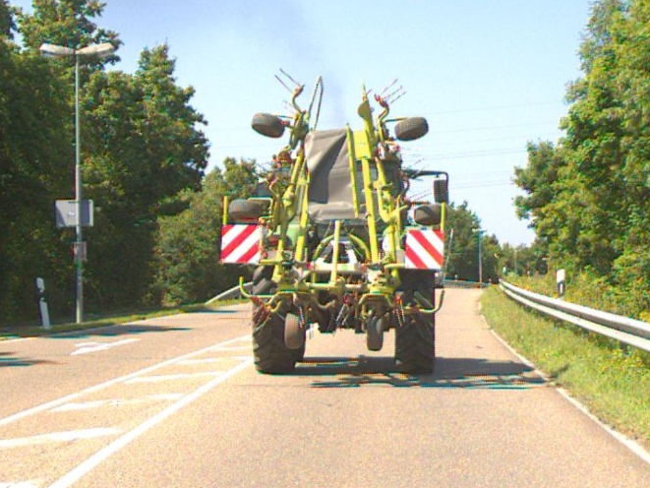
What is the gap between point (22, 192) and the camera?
47.1 m

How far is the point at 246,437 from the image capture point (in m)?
13.0

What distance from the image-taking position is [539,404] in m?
15.8

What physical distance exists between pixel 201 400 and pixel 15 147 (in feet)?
89.9

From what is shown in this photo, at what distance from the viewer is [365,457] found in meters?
11.6

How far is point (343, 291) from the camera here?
18127 mm

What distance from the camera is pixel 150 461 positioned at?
457 inches

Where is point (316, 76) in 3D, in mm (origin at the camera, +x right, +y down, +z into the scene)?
(-105, -1866, 18559)

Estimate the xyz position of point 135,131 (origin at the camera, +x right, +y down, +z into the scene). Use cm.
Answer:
(-728, -413, 6151)

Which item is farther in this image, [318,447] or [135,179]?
[135,179]

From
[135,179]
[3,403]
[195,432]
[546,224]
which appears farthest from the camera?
[546,224]

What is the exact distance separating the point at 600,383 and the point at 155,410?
4736 millimetres

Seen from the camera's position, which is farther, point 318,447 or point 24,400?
point 24,400

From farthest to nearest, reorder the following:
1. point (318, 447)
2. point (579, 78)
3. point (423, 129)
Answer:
point (579, 78)
point (423, 129)
point (318, 447)

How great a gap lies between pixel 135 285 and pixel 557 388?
46.2 meters

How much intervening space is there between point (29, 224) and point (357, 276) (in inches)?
1192

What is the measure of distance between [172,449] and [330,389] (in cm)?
562

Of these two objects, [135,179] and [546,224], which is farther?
[546,224]

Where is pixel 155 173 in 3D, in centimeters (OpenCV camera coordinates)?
(-647, -255, 6122)

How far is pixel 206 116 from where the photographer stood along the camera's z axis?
203 ft

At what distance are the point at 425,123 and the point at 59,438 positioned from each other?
6.84m

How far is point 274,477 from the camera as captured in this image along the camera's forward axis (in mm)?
10722

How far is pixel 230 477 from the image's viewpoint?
426 inches
